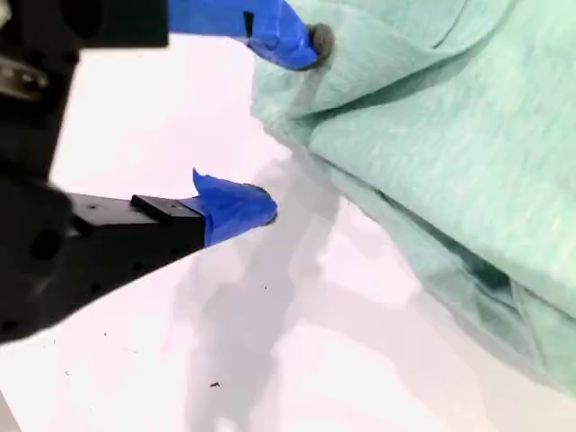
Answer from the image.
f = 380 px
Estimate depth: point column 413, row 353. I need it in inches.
Its depth is about 5.0 in.
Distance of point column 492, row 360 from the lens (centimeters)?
It's 11.4 cm away.
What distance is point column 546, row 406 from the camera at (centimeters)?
Close to 10.6 cm.
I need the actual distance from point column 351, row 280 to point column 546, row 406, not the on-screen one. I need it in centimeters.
approx 6.6 cm
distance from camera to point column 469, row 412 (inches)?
Its depth is about 4.6 in.
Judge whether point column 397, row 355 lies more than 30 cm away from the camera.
No
